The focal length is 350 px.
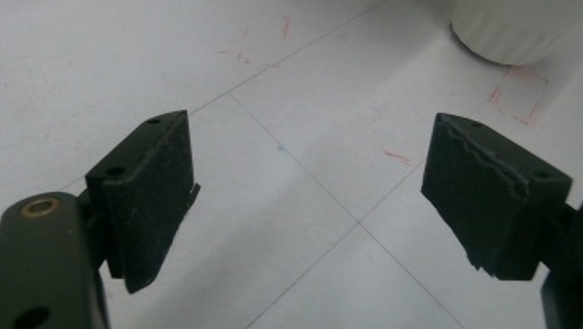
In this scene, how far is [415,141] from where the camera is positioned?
0.595 feet

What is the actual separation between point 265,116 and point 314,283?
0.275 ft

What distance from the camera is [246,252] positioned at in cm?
14.3

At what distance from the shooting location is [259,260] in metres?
0.142

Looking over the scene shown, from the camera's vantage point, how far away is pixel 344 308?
0.447ft

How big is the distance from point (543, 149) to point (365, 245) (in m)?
0.117

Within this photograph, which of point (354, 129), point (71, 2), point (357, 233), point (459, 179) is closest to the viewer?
point (459, 179)

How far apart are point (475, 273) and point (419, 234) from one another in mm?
28

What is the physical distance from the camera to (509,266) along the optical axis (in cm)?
7.9

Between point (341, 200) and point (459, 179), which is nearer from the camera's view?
point (459, 179)

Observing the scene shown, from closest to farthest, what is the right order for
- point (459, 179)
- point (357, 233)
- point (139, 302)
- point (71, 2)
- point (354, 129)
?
point (459, 179) < point (139, 302) < point (357, 233) < point (354, 129) < point (71, 2)

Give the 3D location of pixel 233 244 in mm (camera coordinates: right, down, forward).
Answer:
(-24, 33, 144)

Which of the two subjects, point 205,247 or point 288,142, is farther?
point 288,142

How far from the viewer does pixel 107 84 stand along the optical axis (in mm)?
176

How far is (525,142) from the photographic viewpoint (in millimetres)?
188

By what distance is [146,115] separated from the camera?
169 mm

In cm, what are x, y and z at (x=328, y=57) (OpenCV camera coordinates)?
(2.1, -6.2, 20.4)

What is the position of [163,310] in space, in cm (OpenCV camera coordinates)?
(-4.7, 5.4, 12.8)

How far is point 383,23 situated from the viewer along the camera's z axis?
224 mm

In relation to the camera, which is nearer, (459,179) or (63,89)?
(459,179)

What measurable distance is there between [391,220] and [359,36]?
0.389ft

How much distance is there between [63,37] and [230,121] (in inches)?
4.15

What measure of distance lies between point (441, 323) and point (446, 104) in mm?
117
